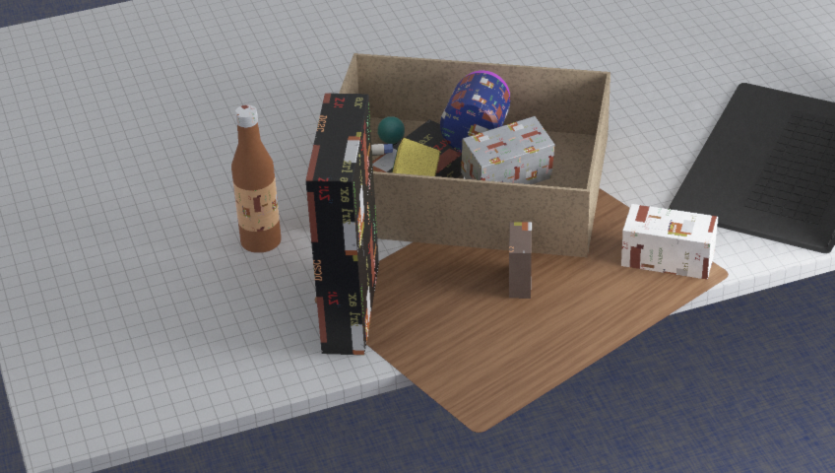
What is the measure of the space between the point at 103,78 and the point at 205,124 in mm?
230

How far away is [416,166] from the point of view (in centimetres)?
262.6

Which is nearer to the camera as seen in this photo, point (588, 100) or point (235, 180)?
point (235, 180)

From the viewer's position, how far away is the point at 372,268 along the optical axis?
98.28 inches

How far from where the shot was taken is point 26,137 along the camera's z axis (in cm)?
285.1

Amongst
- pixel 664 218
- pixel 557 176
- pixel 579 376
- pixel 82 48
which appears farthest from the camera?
pixel 579 376

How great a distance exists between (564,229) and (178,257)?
0.56 meters

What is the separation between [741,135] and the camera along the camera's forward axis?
2.77 m

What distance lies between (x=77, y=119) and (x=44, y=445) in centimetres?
73.2

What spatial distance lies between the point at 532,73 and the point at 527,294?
0.41 m

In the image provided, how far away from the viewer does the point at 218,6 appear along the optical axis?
3.14 metres

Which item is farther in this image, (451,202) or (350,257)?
(451,202)

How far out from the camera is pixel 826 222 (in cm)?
259.8

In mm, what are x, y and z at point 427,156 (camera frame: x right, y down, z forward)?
(15, -119, 2642)

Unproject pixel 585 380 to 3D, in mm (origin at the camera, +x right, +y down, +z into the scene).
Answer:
(314, 270, 3348)

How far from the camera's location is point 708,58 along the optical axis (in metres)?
2.96

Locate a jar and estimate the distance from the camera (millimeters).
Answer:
(475, 107), 2612 millimeters

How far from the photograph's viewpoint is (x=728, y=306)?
11.466 ft
